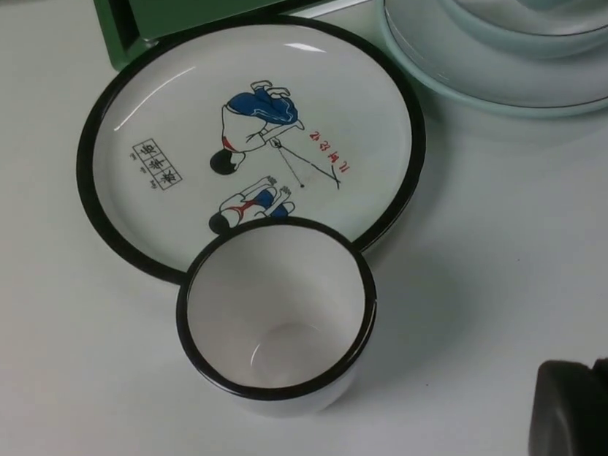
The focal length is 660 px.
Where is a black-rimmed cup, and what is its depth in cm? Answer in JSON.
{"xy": [277, 295], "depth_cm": 30.1}
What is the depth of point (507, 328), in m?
0.321
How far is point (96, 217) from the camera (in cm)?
33.7
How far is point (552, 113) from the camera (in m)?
0.364
